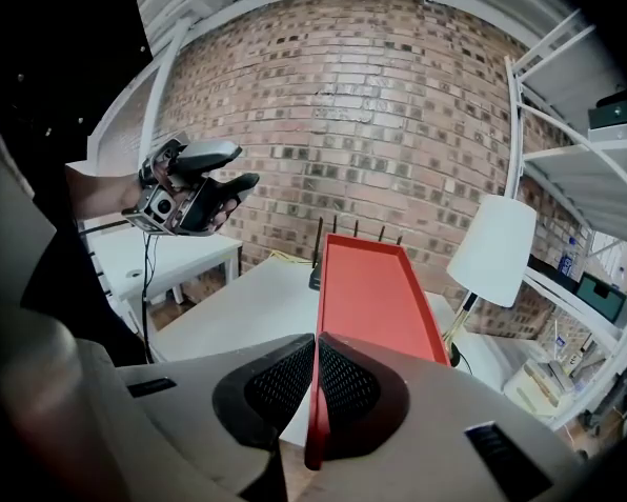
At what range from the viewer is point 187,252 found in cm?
63.6

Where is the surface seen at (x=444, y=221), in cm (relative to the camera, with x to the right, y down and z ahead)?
(55.1, -12.6, 54.9)

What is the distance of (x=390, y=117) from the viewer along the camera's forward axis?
497 mm

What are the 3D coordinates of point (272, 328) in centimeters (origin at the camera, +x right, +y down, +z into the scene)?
(-10.1, 19.2, 36.5)

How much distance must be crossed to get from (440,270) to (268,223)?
862 millimetres

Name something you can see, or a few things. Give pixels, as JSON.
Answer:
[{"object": "red tray", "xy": [371, 289]}]

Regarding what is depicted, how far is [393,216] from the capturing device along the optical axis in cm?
61.2

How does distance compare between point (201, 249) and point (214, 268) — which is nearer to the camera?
point (201, 249)

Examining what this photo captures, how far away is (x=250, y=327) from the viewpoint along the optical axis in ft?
1.16

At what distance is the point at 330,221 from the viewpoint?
700mm

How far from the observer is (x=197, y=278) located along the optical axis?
115.2 centimetres

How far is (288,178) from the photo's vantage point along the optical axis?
699 millimetres

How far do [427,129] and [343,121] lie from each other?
353 millimetres

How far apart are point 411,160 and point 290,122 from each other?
55.8 centimetres

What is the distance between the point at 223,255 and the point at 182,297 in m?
1.12

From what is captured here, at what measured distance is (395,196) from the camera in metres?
0.59

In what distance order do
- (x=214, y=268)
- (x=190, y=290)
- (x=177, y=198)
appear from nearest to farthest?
(x=177, y=198) → (x=214, y=268) → (x=190, y=290)

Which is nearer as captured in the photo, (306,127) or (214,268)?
(306,127)
